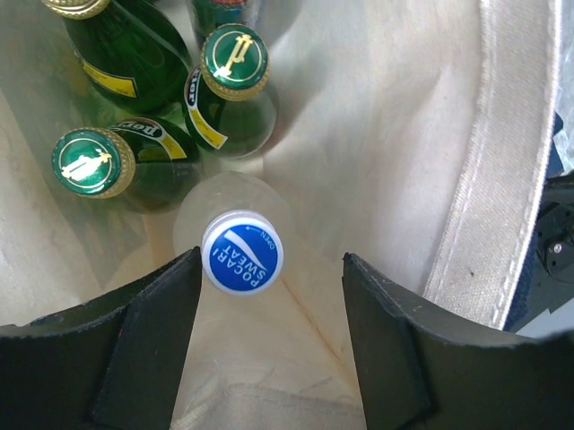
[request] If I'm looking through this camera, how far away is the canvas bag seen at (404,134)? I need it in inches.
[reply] 6 inches
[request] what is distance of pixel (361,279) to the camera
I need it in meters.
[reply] 0.11 meters
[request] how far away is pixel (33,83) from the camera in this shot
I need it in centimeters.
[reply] 18 centimeters
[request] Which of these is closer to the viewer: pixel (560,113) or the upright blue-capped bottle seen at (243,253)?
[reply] the upright blue-capped bottle seen at (243,253)
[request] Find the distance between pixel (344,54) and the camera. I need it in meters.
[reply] 0.21 meters
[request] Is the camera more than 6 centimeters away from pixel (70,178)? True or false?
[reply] true
